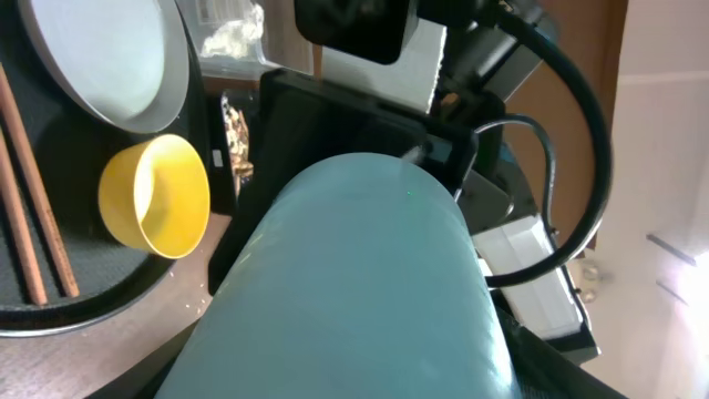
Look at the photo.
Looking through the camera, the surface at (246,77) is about 58.4 cm away.
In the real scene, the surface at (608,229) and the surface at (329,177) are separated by 278.4 cm, point to point.
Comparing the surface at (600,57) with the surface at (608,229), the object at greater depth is the surface at (608,229).
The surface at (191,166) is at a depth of 38.9 cm.
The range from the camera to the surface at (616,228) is 231.4 cm.
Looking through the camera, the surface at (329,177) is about 9.8 cm away.
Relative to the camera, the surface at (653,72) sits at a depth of 197.5 cm.
